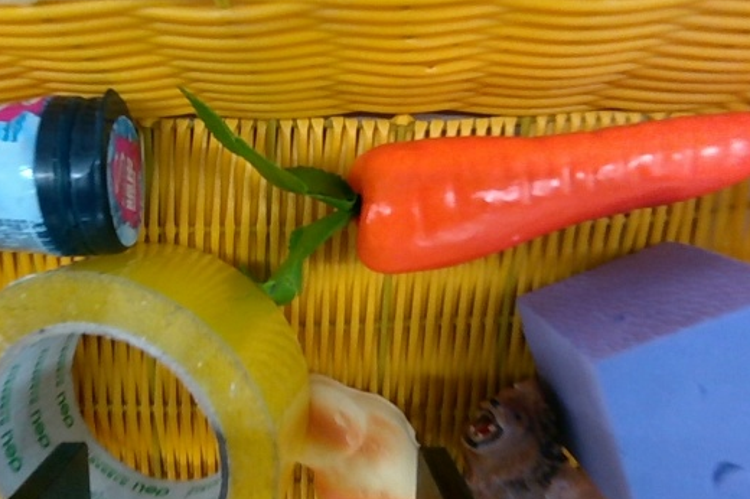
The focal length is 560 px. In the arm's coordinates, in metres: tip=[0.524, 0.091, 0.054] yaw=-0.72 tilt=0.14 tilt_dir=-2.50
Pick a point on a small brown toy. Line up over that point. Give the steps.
Small brown toy: at (524, 463)
Going straight down, the gripper lands at: (257, 459)
Error right in the picture ~ 0.088 m
Error up in the picture ~ -0.019 m
Picture right, in the arm's axes = (cos(yaw), sin(yaw)) = (cos(-0.72), sin(-0.72)) = (0.752, -0.659)
Picture up, in the arm's axes = (-sin(yaw), cos(yaw)) = (0.659, 0.752)
Move = error right * picture right + error up * picture up = 0.088 * (0.752, -0.659) + (-0.019) * (0.659, 0.752) = (0.054, -0.072) m
Goal = tip + move = (0.524, 0.091) + (0.054, -0.072) = (0.578, 0.019) m
Length of the move = sqrt(0.054**2 + (-0.072)**2) = 0.090 m
Lined up before moving (within 0.02 m)? 0.090 >= 0.02, so no
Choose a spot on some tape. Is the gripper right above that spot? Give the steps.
Tape: at (117, 400)
Going straight down, the gripper lands at: (257, 459)
Error right in the picture ~ -0.059 m
Error up in the picture ~ -0.008 m, after correcting for the viewing angle (in raw pixels, the point is above the landing spot)
Picture right, in the arm's axes = (cos(yaw), sin(yaw)) = (cos(-0.72), sin(-0.72)) = (0.752, -0.659)
Picture up, in the arm's axes = (-sin(yaw), cos(yaw)) = (0.659, 0.752)
Move = error right * picture right + error up * picture up = -0.059 * (0.752, -0.659) + (-0.008) * (0.659, 0.752) = (-0.050, 0.033) m
Goal = tip + move = (0.524, 0.091) + (-0.050, 0.033) = (0.474, 0.124) m
Length of the move = sqrt((-0.050)**2 + 0.033**2) = 0.060 m
Lined up (within 0.02 m)? 0.060 >= 0.02, so no
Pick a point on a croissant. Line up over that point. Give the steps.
Croissant: at (362, 483)
Going straight down, the gripper lands at: (257, 459)
Error right in the picture ~ 0.033 m
Error up in the picture ~ -0.022 m
Picture right, in the arm's axes = (cos(yaw), sin(yaw)) = (cos(-0.72), sin(-0.72)) = (0.752, -0.659)
Picture up, in the arm's axes = (-sin(yaw), cos(yaw)) = (0.659, 0.752)
Move = error right * picture right + error up * picture up = 0.033 * (0.752, -0.659) + (-0.022) * (0.659, 0.752) = (0.010, -0.038) m
Goal = tip + move = (0.524, 0.091) + (0.010, -0.038) = (0.534, 0.053) m
Length of the move = sqrt(0.010**2 + (-0.038)**2) = 0.039 m
Lined up before moving (within 0.02 m)? 0.039 >= 0.02, so no
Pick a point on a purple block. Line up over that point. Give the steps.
Purple block: at (652, 371)
Going straight down, the gripper lands at: (257, 459)
Error right in the picture ~ 0.109 m
Error up in the picture ~ 0.029 m
Picture right, in the arm's axes = (cos(yaw), sin(yaw)) = (cos(-0.72), sin(-0.72)) = (0.752, -0.659)
Picture up, in the arm's axes = (-sin(yaw), cos(yaw)) = (0.659, 0.752)
Move = error right * picture right + error up * picture up = 0.109 * (0.752, -0.659) + 0.029 * (0.659, 0.752) = (0.101, -0.050) m
Goal = tip + move = (0.524, 0.091) + (0.101, -0.050) = (0.625, 0.041) m
Length of the move = sqrt(0.101**2 + (-0.050)**2) = 0.113 m
Lined up before moving (within 0.02 m)? 0.113 >= 0.02, so no
